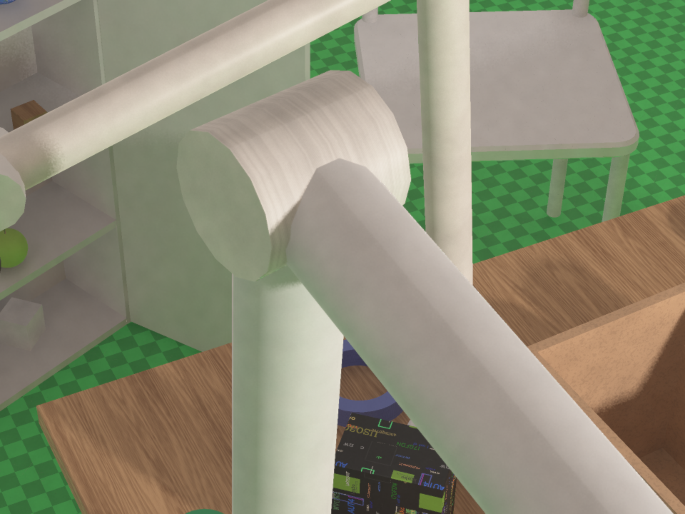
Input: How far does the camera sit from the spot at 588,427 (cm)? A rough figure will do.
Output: 76 centimetres.
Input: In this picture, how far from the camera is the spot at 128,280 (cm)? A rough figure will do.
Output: 273 centimetres.
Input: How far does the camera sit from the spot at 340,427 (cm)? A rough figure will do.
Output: 157 centimetres.
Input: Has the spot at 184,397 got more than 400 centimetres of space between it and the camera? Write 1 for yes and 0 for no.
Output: 0
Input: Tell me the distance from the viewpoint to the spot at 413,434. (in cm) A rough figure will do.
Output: 132 centimetres.
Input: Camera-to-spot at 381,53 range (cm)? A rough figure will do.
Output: 265 centimetres.
